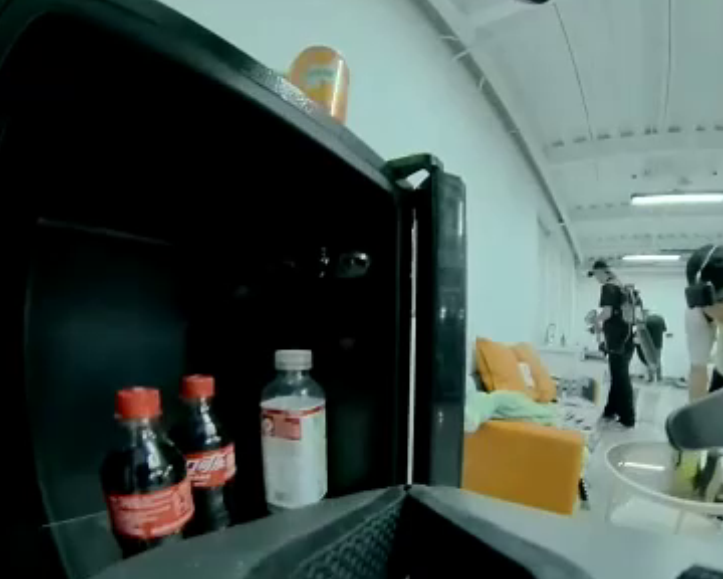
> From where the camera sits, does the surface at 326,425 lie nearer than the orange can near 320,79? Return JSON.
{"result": false}
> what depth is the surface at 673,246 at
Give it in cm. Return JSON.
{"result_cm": 362.3}
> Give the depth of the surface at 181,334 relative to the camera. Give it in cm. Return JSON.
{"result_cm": 41.6}
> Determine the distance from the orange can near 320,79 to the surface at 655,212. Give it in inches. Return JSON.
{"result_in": 199.4}
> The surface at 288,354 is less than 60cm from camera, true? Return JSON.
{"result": true}
